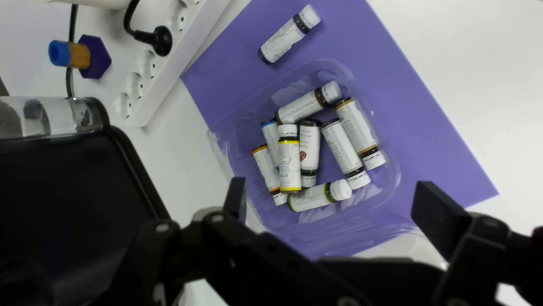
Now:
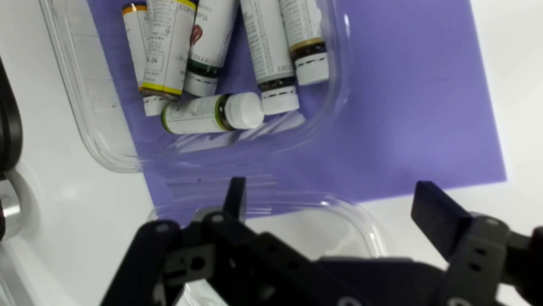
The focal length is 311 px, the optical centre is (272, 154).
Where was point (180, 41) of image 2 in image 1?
[296, 161]
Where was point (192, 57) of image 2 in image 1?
[302, 167]
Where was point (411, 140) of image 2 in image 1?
[439, 183]
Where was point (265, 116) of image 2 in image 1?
[353, 190]
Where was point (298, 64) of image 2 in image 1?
[364, 160]
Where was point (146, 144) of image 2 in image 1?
[272, 223]
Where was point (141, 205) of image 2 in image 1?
hidden
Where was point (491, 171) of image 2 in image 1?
[487, 190]
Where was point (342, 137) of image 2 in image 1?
[399, 190]
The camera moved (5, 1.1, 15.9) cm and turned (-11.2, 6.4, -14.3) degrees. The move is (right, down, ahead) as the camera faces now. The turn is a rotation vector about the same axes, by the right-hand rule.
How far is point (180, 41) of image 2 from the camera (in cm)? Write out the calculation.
Match in image 1: (296, 161)
Lens distortion: small
With the camera's turn undone = (296, 161) rotated by (11.2, -6.4, 14.3) degrees = (267, 102)
Parallax in x = 267 - 180 = 87 px
Pixels from centre = 267 - 272 = -5 px
Depth = (focal length × move right - pixels from centre × move ahead) / parallax = (311 × 5 - (-5) × 15.9) / 87 = (1555 - (-79.5)) / 87 = 1634.5 / 87 = 18.8 cm
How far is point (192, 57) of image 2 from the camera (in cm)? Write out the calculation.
Match in image 1: (302, 167)
Lens distortion: small
With the camera's turn undone = (302, 167) rotated by (11.2, -6.4, 14.3) degrees = (271, 109)
Parallax in x = 271 - 192 = 79 px
Pixels from centre = 271 - 272 = -1 px
Depth = (focal length × move right - pixels from centre × move ahead) / parallax = (311 × 5 - (-1) × 15.9) / 79 = (1555 - (-15.9)) / 79 = 1570.9 / 79 = 19.9 cm
